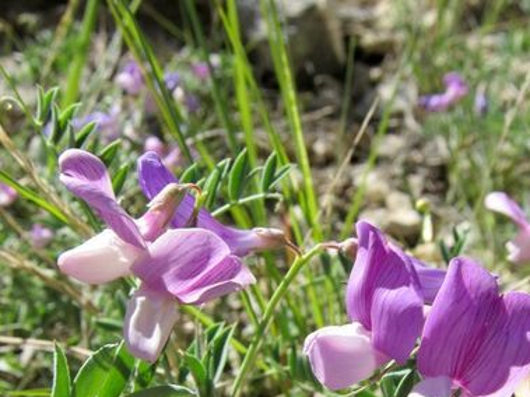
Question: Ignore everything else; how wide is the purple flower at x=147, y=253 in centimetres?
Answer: 2.0

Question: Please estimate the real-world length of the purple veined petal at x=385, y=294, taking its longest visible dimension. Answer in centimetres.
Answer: 2.2

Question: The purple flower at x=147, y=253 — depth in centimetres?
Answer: 22.4

